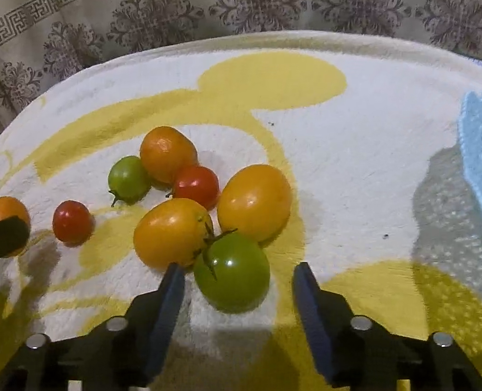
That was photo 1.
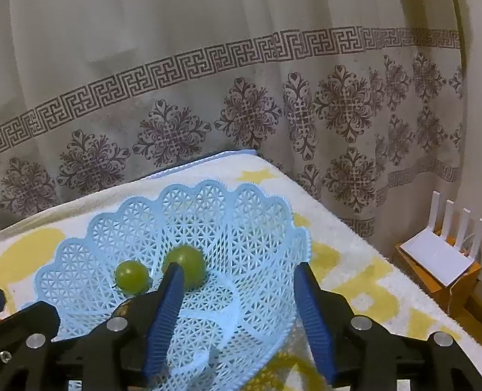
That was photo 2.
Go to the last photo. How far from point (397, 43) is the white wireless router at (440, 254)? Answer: It comes to 62.6 cm.
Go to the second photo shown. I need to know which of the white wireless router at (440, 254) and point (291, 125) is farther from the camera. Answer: The white wireless router at (440, 254) is more distant.
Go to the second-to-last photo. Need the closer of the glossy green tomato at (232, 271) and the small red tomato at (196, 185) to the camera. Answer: That's the glossy green tomato.
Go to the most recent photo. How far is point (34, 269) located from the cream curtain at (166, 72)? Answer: Estimated: 36.9 cm.
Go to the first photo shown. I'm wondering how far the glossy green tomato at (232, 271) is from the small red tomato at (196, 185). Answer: I get 6.3 cm.
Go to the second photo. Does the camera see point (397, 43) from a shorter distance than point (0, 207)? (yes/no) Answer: no
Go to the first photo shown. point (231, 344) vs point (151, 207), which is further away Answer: Probably point (151, 207).
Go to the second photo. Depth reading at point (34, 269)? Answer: I'd estimate 28.4 cm.
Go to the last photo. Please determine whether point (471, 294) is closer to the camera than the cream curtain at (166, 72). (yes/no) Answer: no
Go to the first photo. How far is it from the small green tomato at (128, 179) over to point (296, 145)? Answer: approx 11.4 cm
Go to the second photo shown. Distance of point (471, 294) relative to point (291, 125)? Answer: It comes to 86.4 cm.
